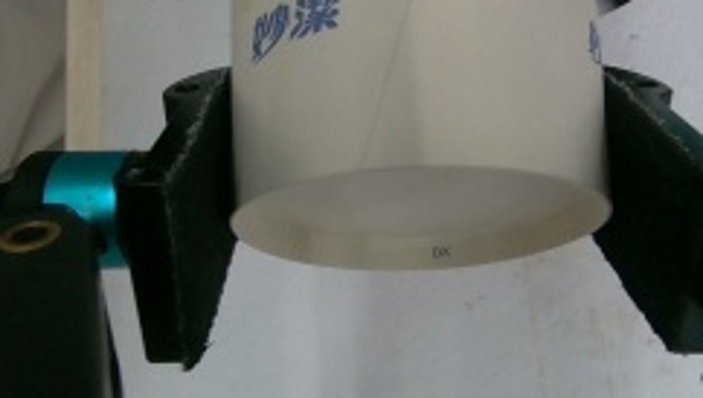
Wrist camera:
> Compute the depth of the cup at <413, 18> in camera coordinates.
6.6cm
> Could you estimate how far point <338, 329> is from the camera?
21.2cm
> Let me know the depth of point <617, 376>.
21.5cm
> Say which is nearer to the lens: point <570, 350> or point <466, 158>.
Point <466, 158>
